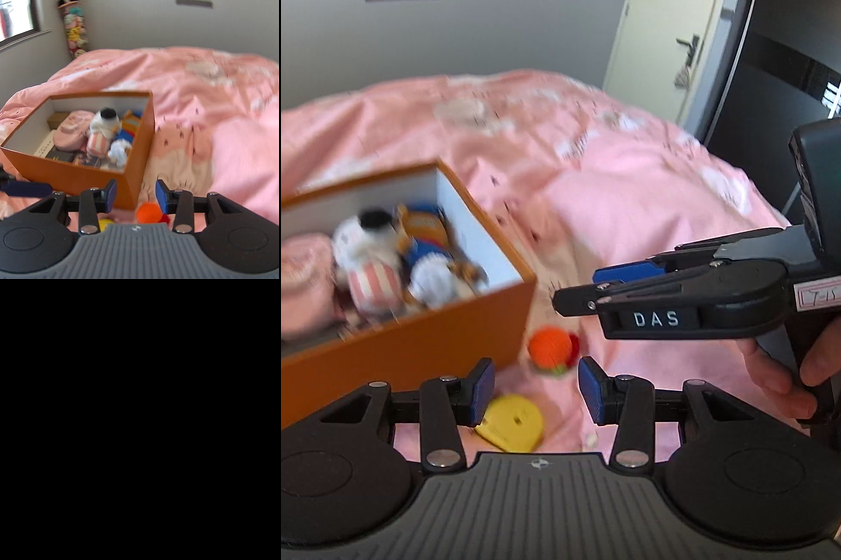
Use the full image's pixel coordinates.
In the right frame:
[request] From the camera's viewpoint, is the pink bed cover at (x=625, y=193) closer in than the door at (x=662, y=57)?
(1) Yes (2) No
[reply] (1) Yes
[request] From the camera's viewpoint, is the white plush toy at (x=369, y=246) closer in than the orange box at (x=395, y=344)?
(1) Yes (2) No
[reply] (2) No
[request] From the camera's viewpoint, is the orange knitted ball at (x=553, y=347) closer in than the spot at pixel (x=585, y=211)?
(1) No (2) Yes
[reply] (2) Yes
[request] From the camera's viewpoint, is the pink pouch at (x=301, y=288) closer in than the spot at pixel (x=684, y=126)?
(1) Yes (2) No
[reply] (1) Yes
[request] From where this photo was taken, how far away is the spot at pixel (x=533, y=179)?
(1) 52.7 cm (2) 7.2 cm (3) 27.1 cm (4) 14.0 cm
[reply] (1) 52.7 cm
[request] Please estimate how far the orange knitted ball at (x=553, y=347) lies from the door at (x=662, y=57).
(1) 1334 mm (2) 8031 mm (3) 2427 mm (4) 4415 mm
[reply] (3) 2427 mm
